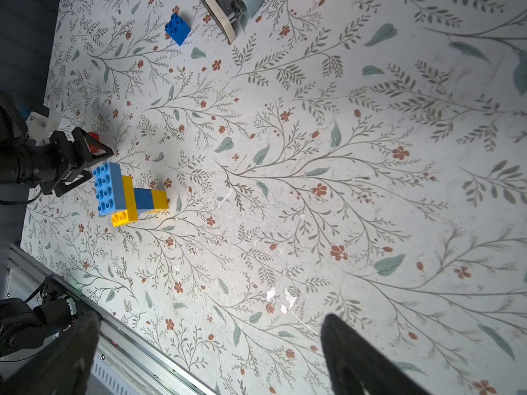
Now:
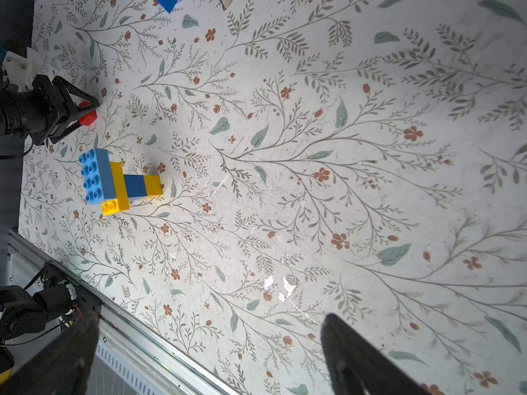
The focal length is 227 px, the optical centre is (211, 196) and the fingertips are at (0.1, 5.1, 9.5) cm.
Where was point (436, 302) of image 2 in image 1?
[432, 311]
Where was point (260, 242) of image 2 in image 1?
[262, 254]
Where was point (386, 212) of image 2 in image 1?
[380, 225]
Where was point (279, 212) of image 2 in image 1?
[280, 225]
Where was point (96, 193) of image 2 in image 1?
[108, 204]
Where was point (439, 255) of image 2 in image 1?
[432, 265]
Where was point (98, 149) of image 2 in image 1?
[111, 163]
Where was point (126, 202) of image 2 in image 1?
[135, 214]
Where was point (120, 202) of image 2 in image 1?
[129, 213]
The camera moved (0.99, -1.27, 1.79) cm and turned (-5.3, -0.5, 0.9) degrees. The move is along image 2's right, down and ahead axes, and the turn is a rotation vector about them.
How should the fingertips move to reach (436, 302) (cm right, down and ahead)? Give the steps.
Match in image 1: (432, 311)
Lens distortion: small
With the camera's turn undone = (432, 311) rotated by (5.3, 0.5, -0.9) degrees = (428, 283)
Disparity in y = 283 - 302 = -19 px
Pixels from centre = 283 - 196 = 87 px
Depth = (focal length * move down - pixels from centre * move ahead) / disparity = (227 * (-1.27) - 87 * 1.79) / (-19) = (-288.29 - 155.73) / (-19) = -444.02 / (-19) = 23.4 cm
Right of the camera ~ 23.3 cm
Down from the camera ~ 10.3 cm
Offset = (right, down, depth) - fingertips = (23.3, 10.3, 23.4) - (0.1, 5.1, 9.5) = (23.2, 5.2, 13.9) cm
If I closed now, would that point be between the fingertips? no
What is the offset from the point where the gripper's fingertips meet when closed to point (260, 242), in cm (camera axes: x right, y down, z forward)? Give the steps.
Match in image 1: (262, 254)
Lens distortion: small
With the camera's turn undone = (262, 254) rotated by (5.3, 0.5, -0.9) degrees = (264, 231)
Disparity in y = 231 - 242 = -11 px
Pixels from centre = 231 - 196 = 35 px
Depth = (focal length * move down - pixels from centre * move ahead) / disparity = (227 * (-1.27) - 35 * 1.79) / (-11) = (-288.29 - 62.65) / (-11) = -350.94 / (-11) = 31.9 cm
Right of the camera ~ 6.9 cm
Down from the camera ~ 6.0 cm
Offset = (right, down, depth) - fingertips = (6.9, 6.0, 31.9) - (0.1, 5.1, 9.5) = (6.8, 0.9, 22.4) cm
If I closed now, would that point be between the fingertips? no
